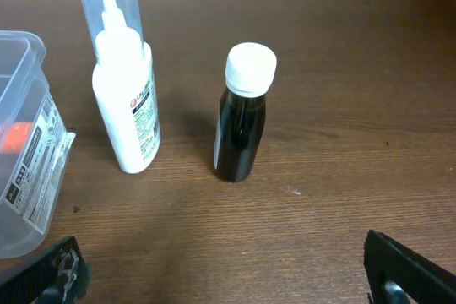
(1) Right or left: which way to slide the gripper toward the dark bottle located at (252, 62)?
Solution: right
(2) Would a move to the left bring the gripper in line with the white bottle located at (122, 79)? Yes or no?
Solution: yes
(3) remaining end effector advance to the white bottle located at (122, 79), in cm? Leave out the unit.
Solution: 9.8
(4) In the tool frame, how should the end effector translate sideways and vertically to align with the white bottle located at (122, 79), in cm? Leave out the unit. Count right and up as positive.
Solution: [-5.5, 4.1]
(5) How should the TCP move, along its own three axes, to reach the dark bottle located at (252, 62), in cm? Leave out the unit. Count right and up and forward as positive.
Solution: [2.4, 5.2, 9.9]
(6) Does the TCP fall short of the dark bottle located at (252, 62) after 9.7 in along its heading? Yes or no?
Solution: no
